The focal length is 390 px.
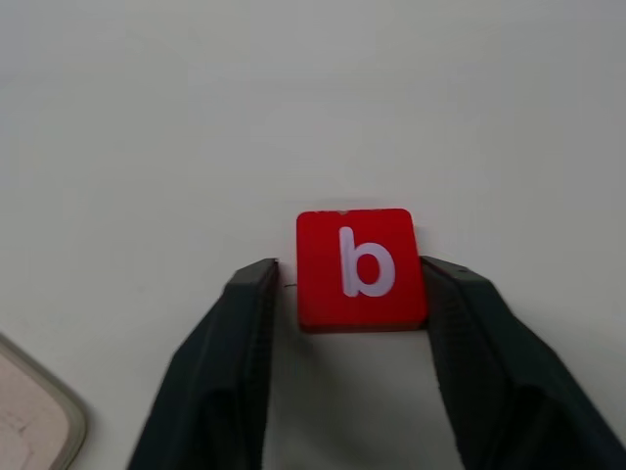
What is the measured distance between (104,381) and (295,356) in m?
0.048

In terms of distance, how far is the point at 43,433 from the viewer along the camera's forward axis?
9.1cm

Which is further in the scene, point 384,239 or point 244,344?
point 384,239

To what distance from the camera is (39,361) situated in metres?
0.097

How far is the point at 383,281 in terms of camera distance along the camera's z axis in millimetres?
95

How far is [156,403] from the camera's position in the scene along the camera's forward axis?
0.061 m

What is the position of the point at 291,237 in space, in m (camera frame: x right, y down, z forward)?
(-0.005, 0.001, 0.114)

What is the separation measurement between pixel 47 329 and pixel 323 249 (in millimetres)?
76

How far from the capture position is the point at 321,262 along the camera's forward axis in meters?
0.097

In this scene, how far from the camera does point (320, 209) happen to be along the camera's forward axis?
0.388 feet

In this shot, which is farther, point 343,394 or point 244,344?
point 343,394

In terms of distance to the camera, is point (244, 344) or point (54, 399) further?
point (54, 399)

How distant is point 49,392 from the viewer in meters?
0.096

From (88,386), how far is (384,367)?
0.074 meters

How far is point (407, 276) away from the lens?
9.5 centimetres

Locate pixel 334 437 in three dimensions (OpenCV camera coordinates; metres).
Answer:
(0.006, 0.047, 0.090)

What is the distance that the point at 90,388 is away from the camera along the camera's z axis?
9.4cm

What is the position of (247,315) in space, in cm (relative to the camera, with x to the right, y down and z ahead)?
(-1.1, 1.5, 7.1)

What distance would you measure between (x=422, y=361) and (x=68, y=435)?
0.289ft

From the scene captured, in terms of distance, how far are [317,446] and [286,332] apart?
2.8 centimetres

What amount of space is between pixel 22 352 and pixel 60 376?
1.3 centimetres
